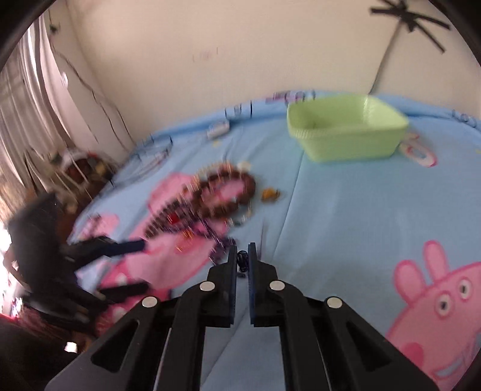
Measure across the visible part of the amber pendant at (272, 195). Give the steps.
Actual span ≈ 2.4 cm
Opposite edges: (260, 195), (280, 195)
Span in the image = 280 − 260 = 20 px
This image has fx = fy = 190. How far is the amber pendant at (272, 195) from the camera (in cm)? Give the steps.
Depth = focal length × actual span / span in the image = 190 × 2.4 / 20 = 22.8 cm
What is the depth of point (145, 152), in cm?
62.0
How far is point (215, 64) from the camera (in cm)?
36.9
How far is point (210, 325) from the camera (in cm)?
6.6
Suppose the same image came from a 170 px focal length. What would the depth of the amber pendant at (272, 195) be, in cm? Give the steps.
Depth = focal length × actual span / span in the image = 170 × 2.4 / 20 = 20.4 cm
